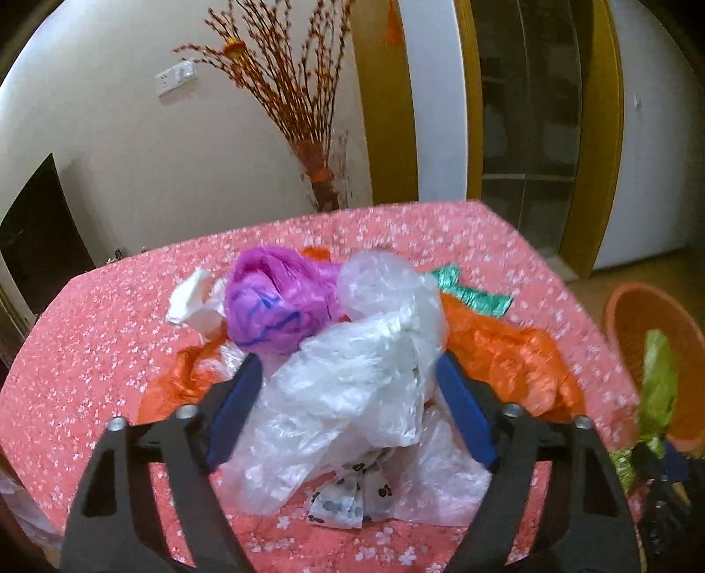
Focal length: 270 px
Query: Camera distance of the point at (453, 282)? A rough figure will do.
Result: Around 276 millimeters.
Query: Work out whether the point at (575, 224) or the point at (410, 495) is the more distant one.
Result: The point at (575, 224).
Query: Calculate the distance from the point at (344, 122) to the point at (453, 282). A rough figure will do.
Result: Around 709 millimeters.
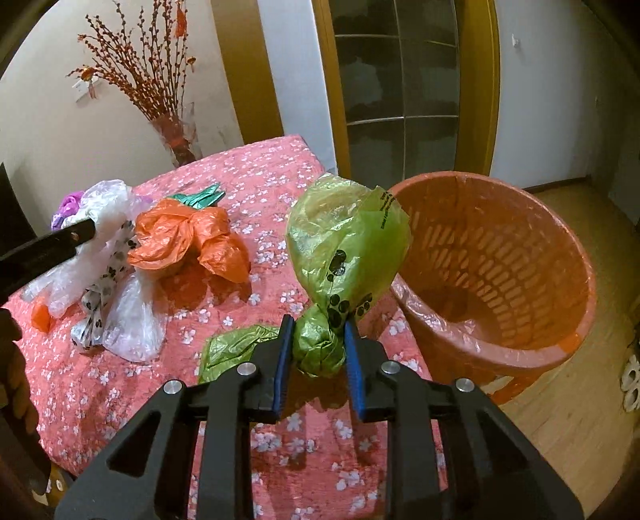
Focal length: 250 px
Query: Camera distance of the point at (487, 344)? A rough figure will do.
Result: Around 135 millimeters.
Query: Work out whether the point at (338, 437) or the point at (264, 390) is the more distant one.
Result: The point at (338, 437).
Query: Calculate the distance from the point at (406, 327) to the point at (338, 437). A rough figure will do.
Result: Around 79 millimeters.
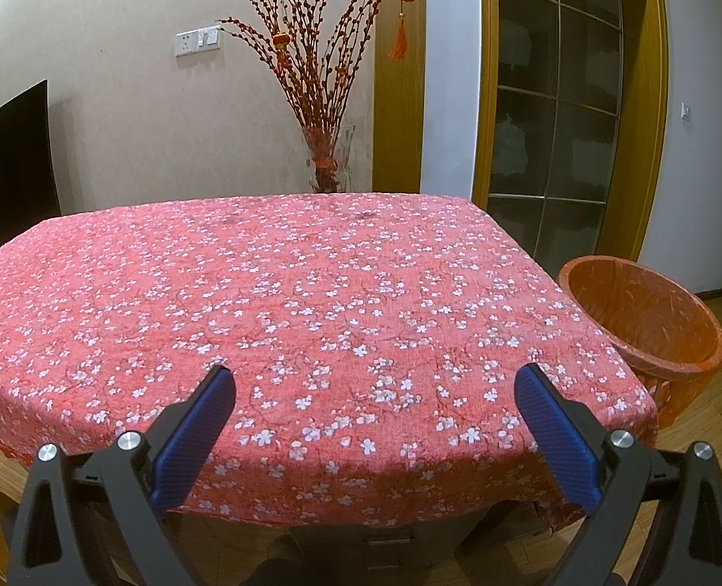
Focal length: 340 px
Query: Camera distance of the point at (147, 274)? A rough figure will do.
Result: Around 377 millimeters.
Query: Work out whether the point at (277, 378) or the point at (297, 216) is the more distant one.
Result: The point at (297, 216).
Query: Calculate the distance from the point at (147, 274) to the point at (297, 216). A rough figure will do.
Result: Around 271 millimeters.
